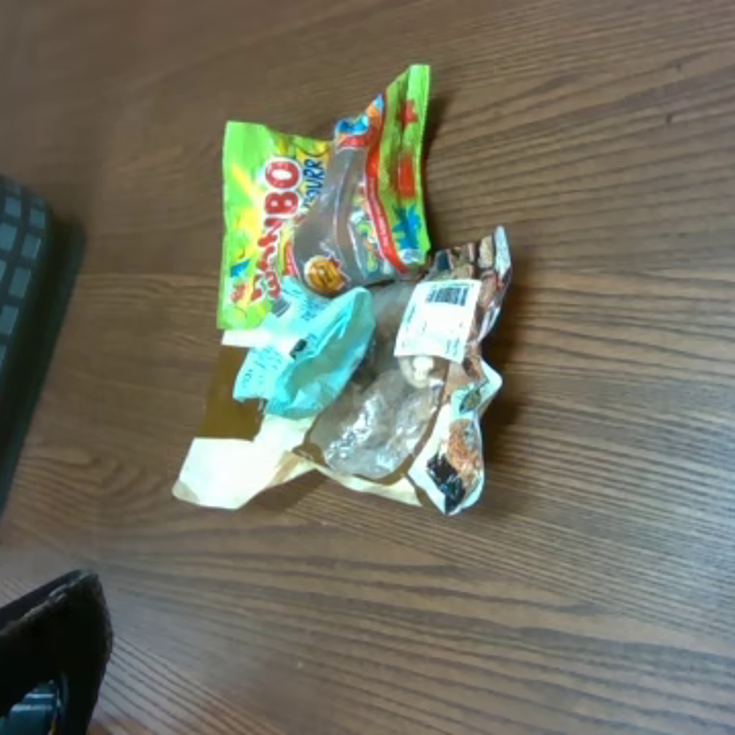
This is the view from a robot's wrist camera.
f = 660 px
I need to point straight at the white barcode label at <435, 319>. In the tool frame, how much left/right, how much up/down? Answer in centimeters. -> right: 0.5 and down: 5.3
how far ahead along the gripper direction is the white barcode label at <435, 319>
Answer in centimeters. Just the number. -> 25.7
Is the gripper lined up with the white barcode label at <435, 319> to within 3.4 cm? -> no
